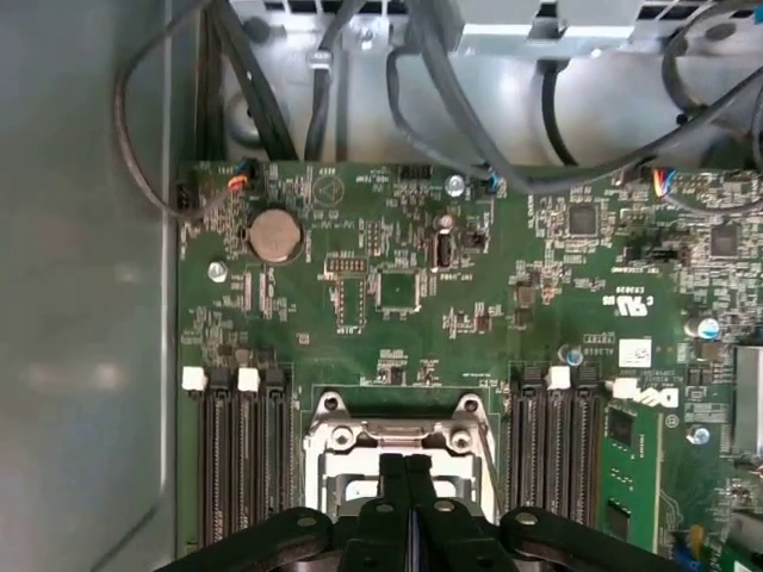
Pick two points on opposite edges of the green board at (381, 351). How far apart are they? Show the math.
Physical size ≈ 22.4 cm
Endpoints: (180, 341), (732, 370)
Size in pixels = √((732 − 180)² + (370 − 341)²) = 553 px
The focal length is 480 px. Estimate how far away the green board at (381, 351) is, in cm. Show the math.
Depth = focal length × physical size ÷ size in pixels = 480 × 22.4 ÷ 553 = 19.4 cm
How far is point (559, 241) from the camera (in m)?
0.189
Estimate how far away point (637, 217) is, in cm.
18.9
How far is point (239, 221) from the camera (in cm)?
18.9
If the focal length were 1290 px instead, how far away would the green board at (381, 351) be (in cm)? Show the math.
Depth = focal length × physical size ÷ size in pixels = 1290 × 22.4 ÷ 553 = 52.3 cm
